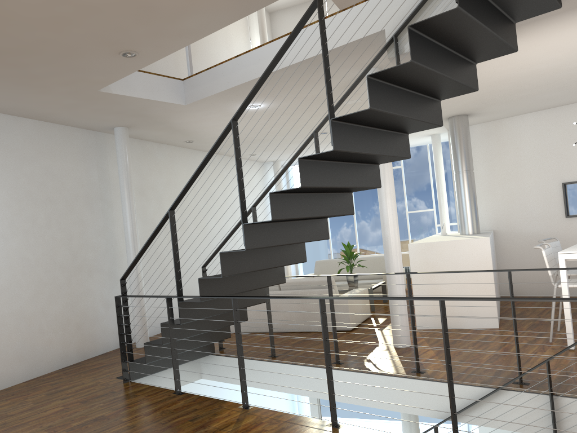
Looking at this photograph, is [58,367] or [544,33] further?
[58,367]

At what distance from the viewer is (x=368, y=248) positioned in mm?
9620

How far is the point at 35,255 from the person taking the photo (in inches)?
184

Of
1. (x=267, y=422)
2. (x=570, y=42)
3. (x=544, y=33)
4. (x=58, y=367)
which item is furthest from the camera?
(x=58, y=367)

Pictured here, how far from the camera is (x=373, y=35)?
139 inches

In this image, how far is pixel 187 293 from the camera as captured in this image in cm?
676

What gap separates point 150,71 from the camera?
6486 mm

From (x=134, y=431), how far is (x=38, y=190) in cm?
281

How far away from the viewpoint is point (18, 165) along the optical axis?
181 inches

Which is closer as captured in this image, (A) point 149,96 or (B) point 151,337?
(A) point 149,96

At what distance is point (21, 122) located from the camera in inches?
184

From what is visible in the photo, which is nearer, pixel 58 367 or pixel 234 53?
pixel 234 53

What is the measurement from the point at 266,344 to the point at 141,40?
3006 millimetres

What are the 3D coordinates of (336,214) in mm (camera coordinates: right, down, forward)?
(335, -106, 3510)

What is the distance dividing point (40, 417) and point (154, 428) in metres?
0.99

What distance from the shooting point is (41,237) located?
4740 millimetres

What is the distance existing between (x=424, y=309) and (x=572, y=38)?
8.60 feet

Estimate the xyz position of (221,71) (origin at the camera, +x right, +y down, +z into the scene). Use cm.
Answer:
(-60, -142, 448)

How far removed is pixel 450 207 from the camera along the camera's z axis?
29.5 ft

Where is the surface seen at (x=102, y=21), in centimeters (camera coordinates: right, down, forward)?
(-107, -120, 289)

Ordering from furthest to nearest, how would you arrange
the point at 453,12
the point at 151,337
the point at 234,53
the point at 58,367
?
the point at 151,337 > the point at 58,367 > the point at 234,53 > the point at 453,12

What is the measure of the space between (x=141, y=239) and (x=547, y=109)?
16.5 ft

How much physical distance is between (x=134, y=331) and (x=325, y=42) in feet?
12.9
